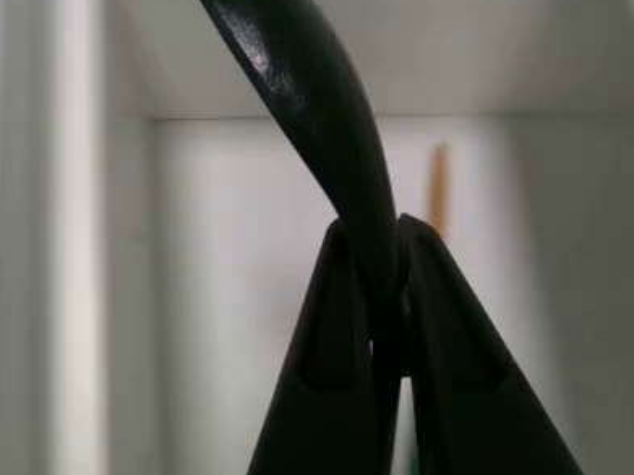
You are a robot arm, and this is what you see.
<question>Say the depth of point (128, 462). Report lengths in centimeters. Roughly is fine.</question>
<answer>21 cm</answer>
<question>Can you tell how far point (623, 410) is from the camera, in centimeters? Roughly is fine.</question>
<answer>31 cm</answer>
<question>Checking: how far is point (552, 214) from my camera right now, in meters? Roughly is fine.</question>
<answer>0.34 m</answer>
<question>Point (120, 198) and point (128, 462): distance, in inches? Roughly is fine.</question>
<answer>4 in</answer>
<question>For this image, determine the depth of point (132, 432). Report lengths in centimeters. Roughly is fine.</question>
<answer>22 cm</answer>
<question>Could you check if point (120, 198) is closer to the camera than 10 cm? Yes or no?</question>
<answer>no</answer>
